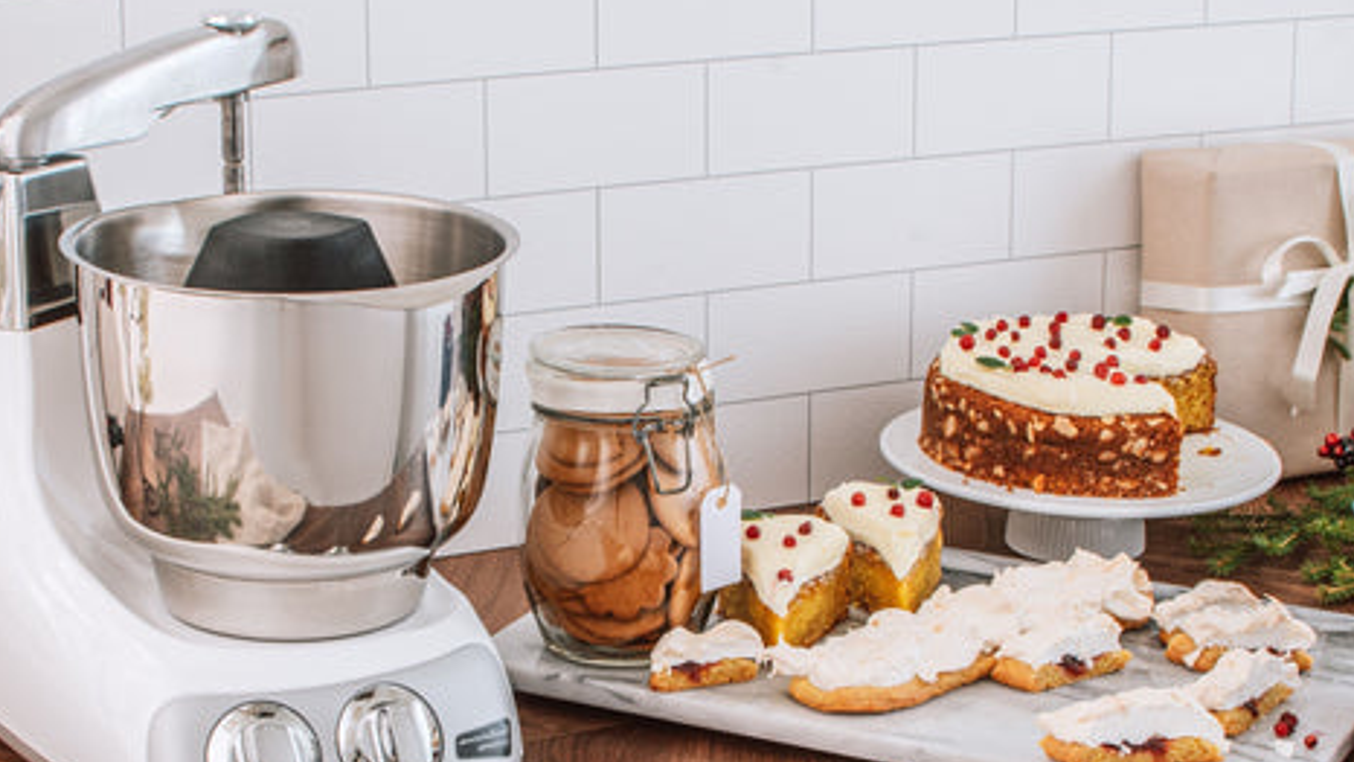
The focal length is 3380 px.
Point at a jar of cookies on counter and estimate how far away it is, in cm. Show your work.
Position in the image: (617, 490)
Edge pixels: (608, 664), (626, 327)
Size in the image = √((626 - 608)² + (664 - 327)²) = 337 px
Actual size ≈ 18.4 cm
Distance from the camera = focal length · actual size / size in the image = 3380 · 18.4 / 337 = 184.5 cm
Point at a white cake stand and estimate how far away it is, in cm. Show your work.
Position in the image: (1099, 519)
Edge pixels: (893, 466), (1277, 478)
Size in the image = √((1277 - 893)² + (478 - 466)²) = 384 px
Actual size ≈ 23.8 cm
Distance from the camera = focal length · actual size / size in the image = 3380 · 23.8 / 384 = 209.5 cm
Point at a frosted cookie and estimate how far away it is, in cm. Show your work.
Position in the image: (881, 664)
Edge pixels: (777, 673), (989, 655)
Size in the image = √((989 - 777)² + (673 - 655)²) = 213 px
Actual size ≈ 11.5 cm
Distance from the camera = focal length · actual size / size in the image = 3380 · 11.5 / 213 = 182.5 cm
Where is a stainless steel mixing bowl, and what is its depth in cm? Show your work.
Position in the image: (294, 408)
Edge pixels: (161, 588), (451, 210)
Size in the image = √((451 - 161)² + (588 - 210)²) = 476 px
Actual size ≈ 23.5 cm
Distance from the camera = focal length · actual size / size in the image = 3380 · 23.5 / 476 = 166.9 cm
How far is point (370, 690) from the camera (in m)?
1.686
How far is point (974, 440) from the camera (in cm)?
207.9
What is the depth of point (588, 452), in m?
1.832
